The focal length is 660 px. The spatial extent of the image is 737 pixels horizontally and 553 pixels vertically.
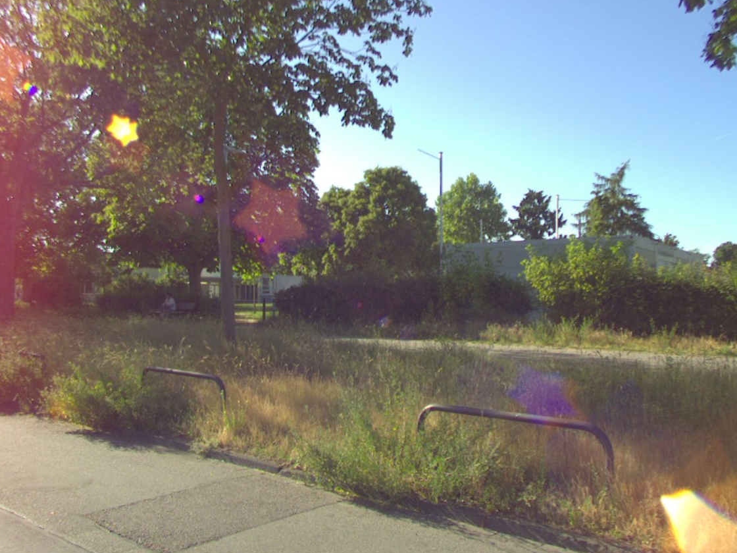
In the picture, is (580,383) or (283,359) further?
(283,359)

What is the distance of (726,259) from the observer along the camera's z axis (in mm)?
14642

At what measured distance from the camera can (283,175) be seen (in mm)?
28080

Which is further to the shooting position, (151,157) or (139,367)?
(151,157)

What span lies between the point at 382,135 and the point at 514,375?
154 inches

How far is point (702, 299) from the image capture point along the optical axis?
1460 centimetres

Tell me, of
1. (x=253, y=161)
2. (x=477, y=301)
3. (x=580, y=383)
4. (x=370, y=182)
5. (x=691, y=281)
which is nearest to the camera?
(x=580, y=383)

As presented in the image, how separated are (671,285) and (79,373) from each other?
1235cm

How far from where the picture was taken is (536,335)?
15.5 metres

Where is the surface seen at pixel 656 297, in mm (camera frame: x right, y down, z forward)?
(6393, 447, 15147)

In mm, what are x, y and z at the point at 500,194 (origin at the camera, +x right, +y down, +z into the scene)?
(13315, -8096, 67860)

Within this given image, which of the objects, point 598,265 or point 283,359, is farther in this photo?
point 598,265

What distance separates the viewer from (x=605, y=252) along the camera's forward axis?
1639cm

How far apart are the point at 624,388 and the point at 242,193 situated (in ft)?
68.0

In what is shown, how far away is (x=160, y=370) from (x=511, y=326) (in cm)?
990

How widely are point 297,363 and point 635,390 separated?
13.6 ft

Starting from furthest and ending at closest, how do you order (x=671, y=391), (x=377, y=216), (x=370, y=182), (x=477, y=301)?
(x=370, y=182), (x=377, y=216), (x=477, y=301), (x=671, y=391)

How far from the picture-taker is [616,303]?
50.9 ft

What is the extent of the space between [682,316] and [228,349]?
10256 millimetres

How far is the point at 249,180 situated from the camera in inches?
1033

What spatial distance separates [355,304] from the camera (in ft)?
66.1

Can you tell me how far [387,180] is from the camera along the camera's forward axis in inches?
1584

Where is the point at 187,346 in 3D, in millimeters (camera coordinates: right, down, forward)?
(-3044, 1138, 10830)
